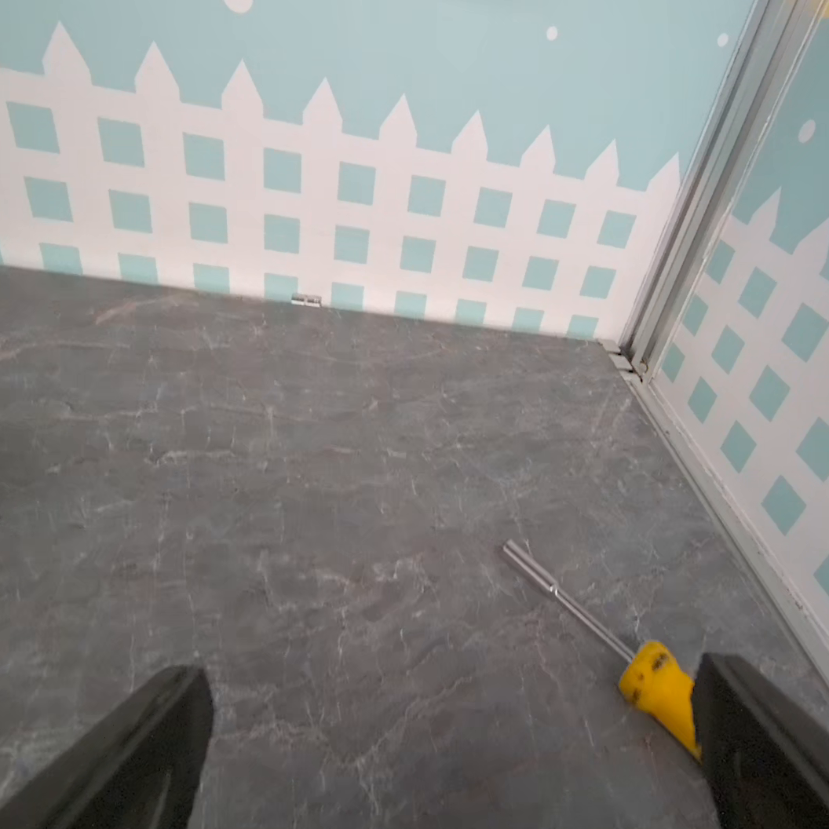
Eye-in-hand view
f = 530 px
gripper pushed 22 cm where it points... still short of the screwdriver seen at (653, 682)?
No.

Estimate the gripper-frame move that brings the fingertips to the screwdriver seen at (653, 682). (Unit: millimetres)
right: 85; down: 111; forward: 89

